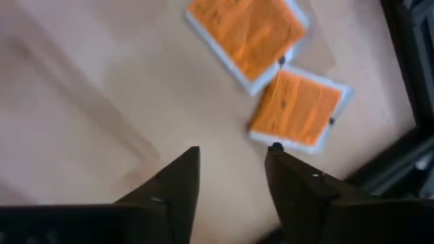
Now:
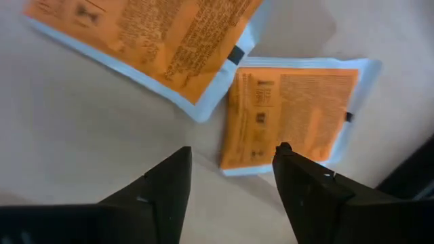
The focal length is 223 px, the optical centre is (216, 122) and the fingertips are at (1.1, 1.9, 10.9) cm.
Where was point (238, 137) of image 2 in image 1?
[267, 111]
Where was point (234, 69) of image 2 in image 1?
[278, 70]
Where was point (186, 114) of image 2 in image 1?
[244, 87]
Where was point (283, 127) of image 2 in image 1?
[293, 114]
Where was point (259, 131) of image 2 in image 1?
[280, 112]
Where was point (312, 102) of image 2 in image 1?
[313, 104]
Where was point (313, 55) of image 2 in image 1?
[320, 74]
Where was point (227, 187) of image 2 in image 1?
[247, 151]
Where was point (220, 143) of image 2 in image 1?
[254, 113]
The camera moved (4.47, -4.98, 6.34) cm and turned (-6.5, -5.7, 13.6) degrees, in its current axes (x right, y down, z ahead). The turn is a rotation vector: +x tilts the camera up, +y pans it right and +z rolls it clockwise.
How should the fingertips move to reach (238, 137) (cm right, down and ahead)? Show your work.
Match in image 1: (267, 111)
Lens distortion: small
Without the rotation = (267, 111) rotated by (6.5, 5.7, -13.6) degrees = (284, 70)
Shift in y = 70 - 137 = -67 px
Pixels from centre = 70 - 122 = -52 px
Depth = (focal length * move down - pixels from centre * move ahead) / shift = (223 * (-4.98) - (-52) * 6.34) / (-67) = (-1110.54 - (-329.68)) / (-67) = -780.86 / (-67) = 11.7 cm
Right of the camera = (x - centre x) * depth / focal length = (238 - 216) * 11.7 / 223 = 1.2 cm
Down from the camera = (y - centre y) * depth / focal length = (137 - 122) * 11.7 / 223 = 0.8 cm
From the fingertips = (right, down, depth) - fingertips = (1.2, 0.8, 11.7) - (1.1, 1.9, 10.9) = (0.1, -1.1, 0.8) cm
If I closed now, would that point be between the fingertips? maybe
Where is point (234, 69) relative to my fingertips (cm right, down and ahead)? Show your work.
Match in image 1: (278, 70)
Lens distortion: small
Without the rotation = (278, 70) rotated by (6.5, 5.7, -13.6) degrees = (287, 24)
Shift in x = 287 - 234 = 53 px
Pixels from centre = 287 - 216 = 71 px
Depth = (focal length * move right - pixels from centre * move ahead) / shift = (223 * 4.47 - 71 * 6.34) / 53 = (996.81 - 450.14) / 53 = 546.67 / 53 = 10.3 cm
Right of the camera = (x - centre x) * depth / focal length = (234 - 216) * 10.3 / 223 = 0.8 cm
Down from the camera = (y - centre y) * depth / focal length = (69 - 122) * 10.3 / 223 = -2.4 cm
From the fingertips = (right, down, depth) - fingertips = (0.8, -2.4, 10.3) - (1.1, 1.9, 10.9) = (-0.3, -4.3, -0.6) cm
If I closed now, would that point be between the fingertips? no
